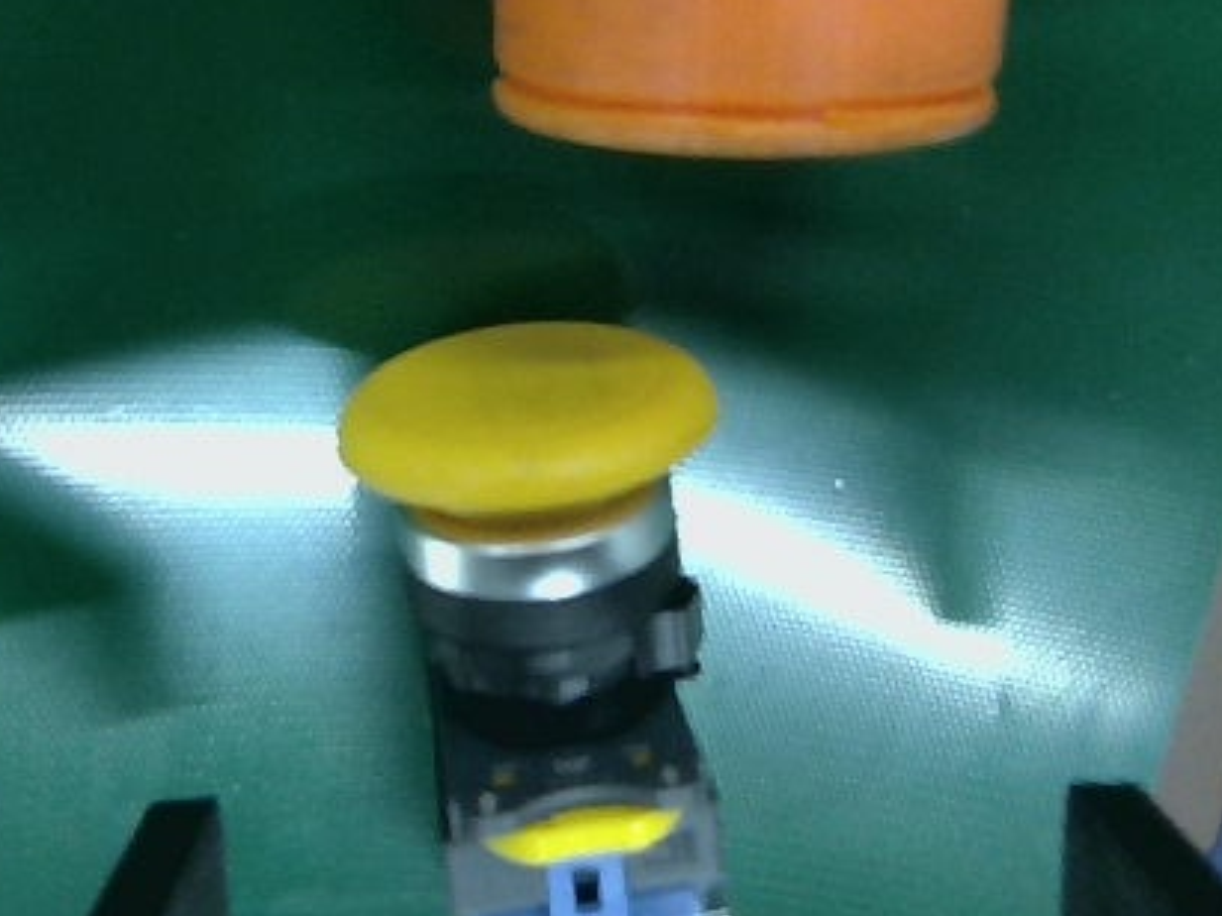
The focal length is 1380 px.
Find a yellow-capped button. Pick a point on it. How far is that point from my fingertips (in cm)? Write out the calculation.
Where the fingertips would meet: at (635, 826), depth ≈ 16.0 cm
Yellow-capped button: at (503, 420), depth ≈ 13.3 cm
Ahead = object depth - fingertip depth = 13.3 - 16.0 = -2.7 cm
Right of the fingertips ≈ -1.5 cm
Down from the fingertips ≈ -4.9 cm
Straight-line distance = sqrt(ahead^2 + right^2 + down^2) = sqrt((-2.7)^2 + (-1.5)^2 + (-4.9)^2) = 5.8 cm
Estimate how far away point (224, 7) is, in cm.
13.8
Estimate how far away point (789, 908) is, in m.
0.176
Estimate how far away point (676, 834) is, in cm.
14.1
